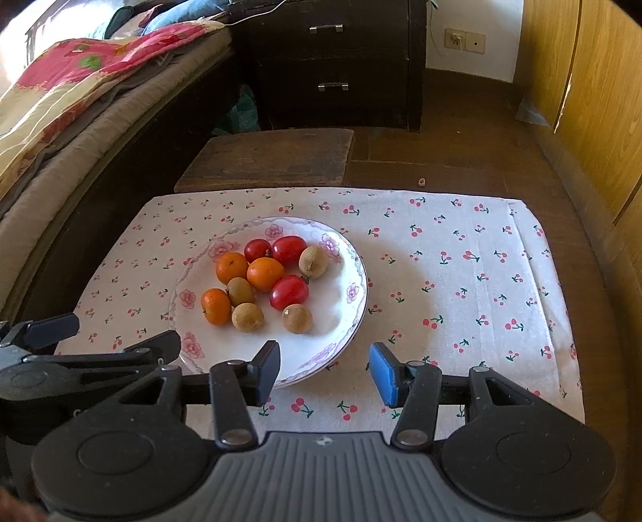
Question: What's the actual width across the brown fruit at (297, 318)?
Answer: 2.5cm.

Question: Before I do anything, I need to know how wide the tomato at (291, 290) is.
Answer: 2.5cm.

Question: Distance between the white floral plate at (335, 301) and the tomato at (291, 290) please
Answer: 4.1cm.

Question: Length of the tomato at (291, 290)?
Answer: 3.6cm.

